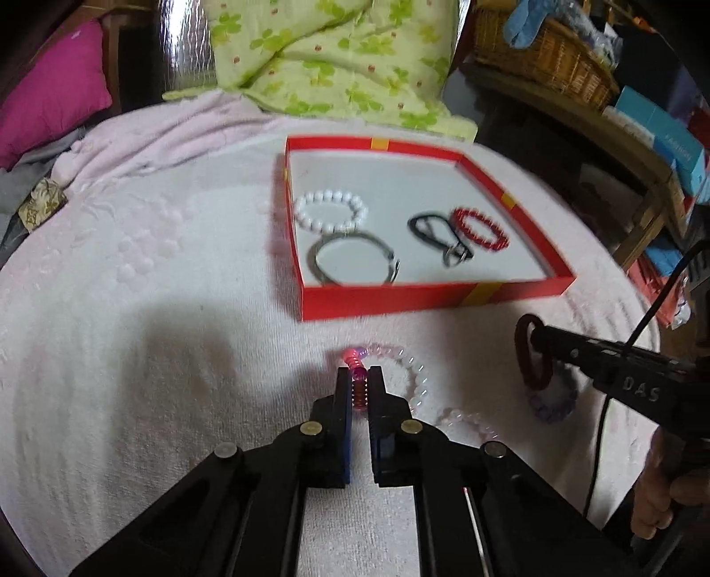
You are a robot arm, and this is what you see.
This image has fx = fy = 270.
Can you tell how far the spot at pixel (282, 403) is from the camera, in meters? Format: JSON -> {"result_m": 0.136}
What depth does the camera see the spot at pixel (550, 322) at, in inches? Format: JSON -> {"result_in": 8.0}
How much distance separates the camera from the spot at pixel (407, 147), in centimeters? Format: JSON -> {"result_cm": 33.9}
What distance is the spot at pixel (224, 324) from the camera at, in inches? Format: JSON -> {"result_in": 6.3}
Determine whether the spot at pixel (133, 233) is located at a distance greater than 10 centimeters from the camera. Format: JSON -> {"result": true}
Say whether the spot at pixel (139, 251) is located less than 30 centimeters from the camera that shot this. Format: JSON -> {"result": true}
